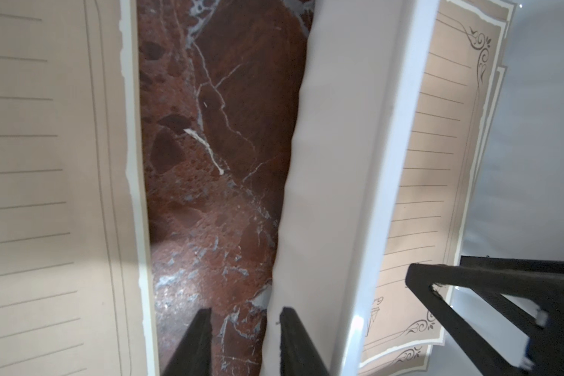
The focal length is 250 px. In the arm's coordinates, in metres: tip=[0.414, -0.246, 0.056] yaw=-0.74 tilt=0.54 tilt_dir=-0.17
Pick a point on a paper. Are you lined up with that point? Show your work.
Paper: at (16, 310)
Spot straight below the gripper: (210, 268)
Gap right in the image ≈ -0.078 m
Gap up in the image ≈ 0.002 m
Image right, in the arm's axes = (cos(yaw), sin(yaw)) = (cos(-0.74), sin(-0.74)) = (0.738, -0.674)
Image up, in the arm's axes = (-sin(yaw), cos(yaw)) = (0.674, 0.738)
Move = gap right × image right + gap up × image up = -0.078 × (0.738, -0.674) + 0.002 × (0.674, 0.738) = (-0.056, 0.054) m
Goal = tip + move = (0.414, -0.246) + (-0.056, 0.054) = (0.358, -0.192) m
Length of the move = √((-0.056)² + 0.054²) = 0.078 m
Lined up (within 0.02 m)? 0.078 ≥ 0.02, so no
